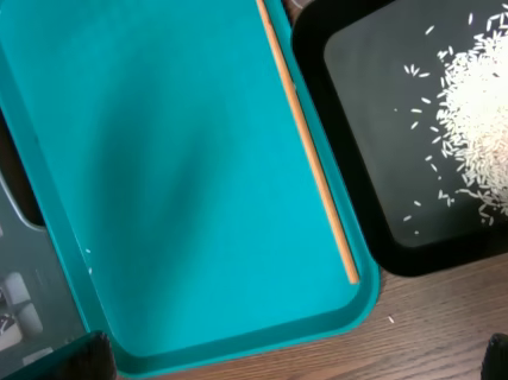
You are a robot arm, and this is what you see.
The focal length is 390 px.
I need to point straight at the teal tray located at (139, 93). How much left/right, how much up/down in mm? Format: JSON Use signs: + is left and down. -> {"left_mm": 141, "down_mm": -26}
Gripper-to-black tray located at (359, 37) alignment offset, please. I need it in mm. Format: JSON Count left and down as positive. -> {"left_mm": -43, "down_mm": -71}
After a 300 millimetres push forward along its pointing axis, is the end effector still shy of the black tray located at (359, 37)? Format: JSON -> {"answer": false}
